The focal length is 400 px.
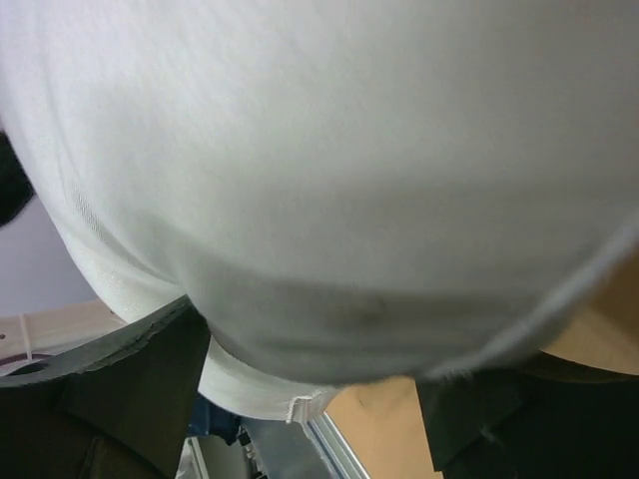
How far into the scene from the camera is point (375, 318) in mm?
88

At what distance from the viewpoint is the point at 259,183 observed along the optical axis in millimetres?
81

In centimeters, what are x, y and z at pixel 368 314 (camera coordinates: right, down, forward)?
(1.0, 1.6, 8.8)

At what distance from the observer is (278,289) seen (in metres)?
0.091

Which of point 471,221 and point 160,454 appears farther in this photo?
point 160,454

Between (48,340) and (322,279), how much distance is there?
20.98 inches

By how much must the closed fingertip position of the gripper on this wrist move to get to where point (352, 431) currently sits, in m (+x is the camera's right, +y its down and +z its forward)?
(0.032, 0.147, 0.194)

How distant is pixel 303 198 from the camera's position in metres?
0.080

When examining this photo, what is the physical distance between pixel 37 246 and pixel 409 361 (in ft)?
2.820

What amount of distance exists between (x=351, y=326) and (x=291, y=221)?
2.8 cm

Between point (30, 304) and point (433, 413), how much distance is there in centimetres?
90.8

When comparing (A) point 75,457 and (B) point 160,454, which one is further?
(B) point 160,454

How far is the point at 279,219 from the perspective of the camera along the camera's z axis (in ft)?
0.273

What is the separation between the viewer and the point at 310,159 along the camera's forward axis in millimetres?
76

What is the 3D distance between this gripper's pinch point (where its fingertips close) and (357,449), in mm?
255

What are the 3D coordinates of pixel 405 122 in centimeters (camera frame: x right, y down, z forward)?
(1.5, -2.1, 6.9)

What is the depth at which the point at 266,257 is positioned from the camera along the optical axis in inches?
3.49

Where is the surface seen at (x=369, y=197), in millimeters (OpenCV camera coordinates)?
(9, -9, 76)

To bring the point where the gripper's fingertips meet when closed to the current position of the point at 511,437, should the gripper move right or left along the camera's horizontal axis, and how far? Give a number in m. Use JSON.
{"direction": "right", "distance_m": 0.037}

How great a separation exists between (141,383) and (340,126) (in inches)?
2.84

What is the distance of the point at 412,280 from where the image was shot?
0.265ft

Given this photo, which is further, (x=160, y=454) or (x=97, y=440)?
(x=160, y=454)

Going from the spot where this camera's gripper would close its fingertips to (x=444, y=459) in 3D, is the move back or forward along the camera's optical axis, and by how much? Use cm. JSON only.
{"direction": "back", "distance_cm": 4.7}

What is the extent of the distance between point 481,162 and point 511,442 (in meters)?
0.048

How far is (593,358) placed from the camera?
0.137 metres
